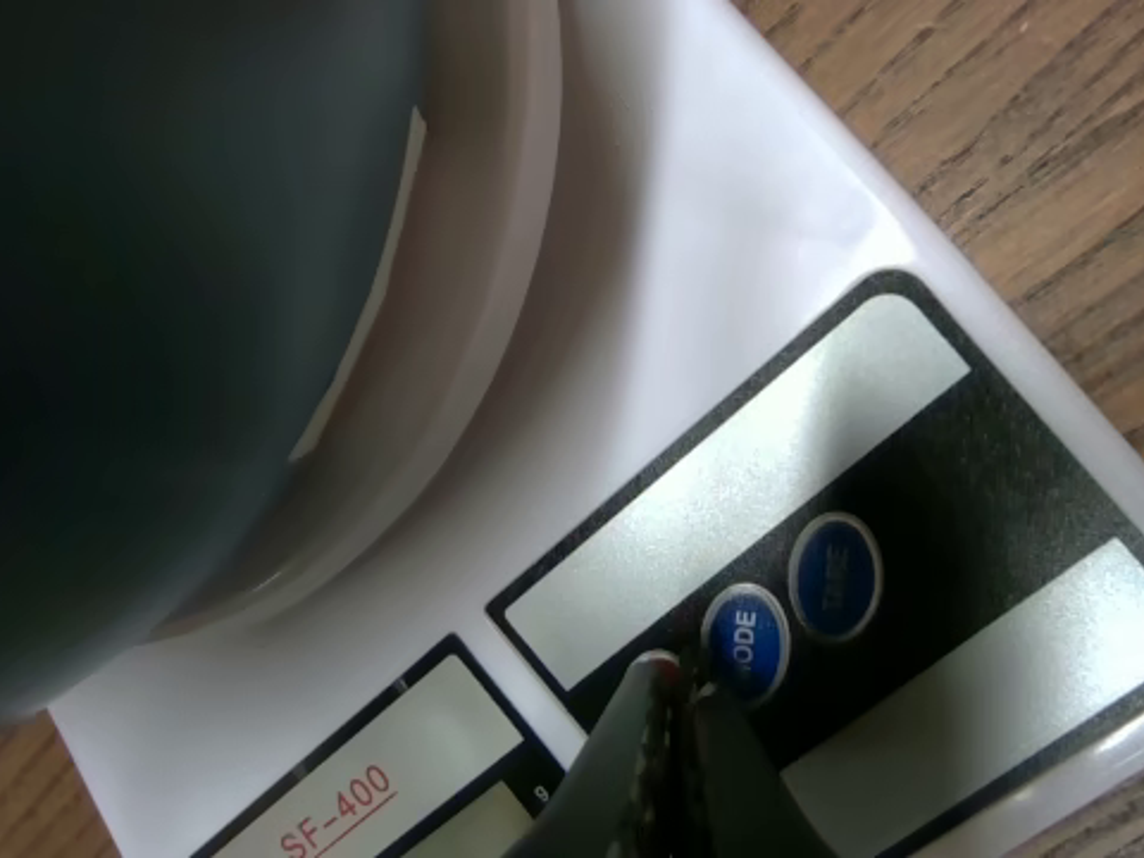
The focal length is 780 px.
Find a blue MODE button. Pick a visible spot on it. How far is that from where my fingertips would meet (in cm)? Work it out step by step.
Where the fingertips would meet: pixel (678, 704), depth ≈ 9.5 cm
Blue MODE button: pixel (740, 642), depth ≈ 9.5 cm
Ahead = object depth − fingertip depth = 9.5 − 9.5 = 0.0 cm
Right of the fingertips ≈ 0.7 cm
Down from the fingertips ≈ -0.8 cm
Total distance = √(ahead² + right² + down²) = √(0.0² + 0.7² + (-0.8)²) = 1.1 cm
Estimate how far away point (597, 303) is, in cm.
9.5
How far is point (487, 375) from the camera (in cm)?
9.1
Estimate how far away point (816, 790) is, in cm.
9.4
